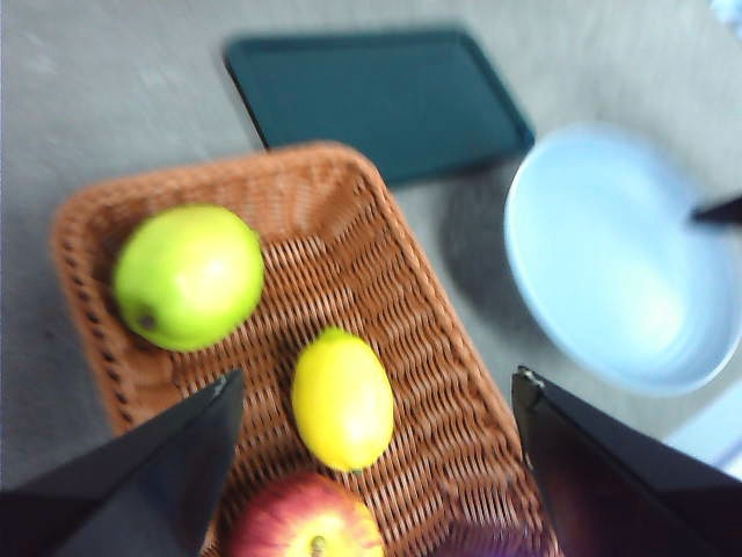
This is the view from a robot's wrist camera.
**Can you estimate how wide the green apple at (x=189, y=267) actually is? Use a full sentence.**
From the image, the width of the green apple at (x=189, y=267) is estimated at 79 mm.

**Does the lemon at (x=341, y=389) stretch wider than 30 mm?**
Yes.

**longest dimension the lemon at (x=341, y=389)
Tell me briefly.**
The estimated length of the lemon at (x=341, y=389) is 78 mm.

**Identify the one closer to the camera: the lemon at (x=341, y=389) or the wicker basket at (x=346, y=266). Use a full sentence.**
For the lemon at (x=341, y=389) versus the wicker basket at (x=346, y=266), closer to the camera is the lemon.

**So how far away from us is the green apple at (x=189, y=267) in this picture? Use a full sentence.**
The green apple at (x=189, y=267) has a depth from the camera of 264 mm.

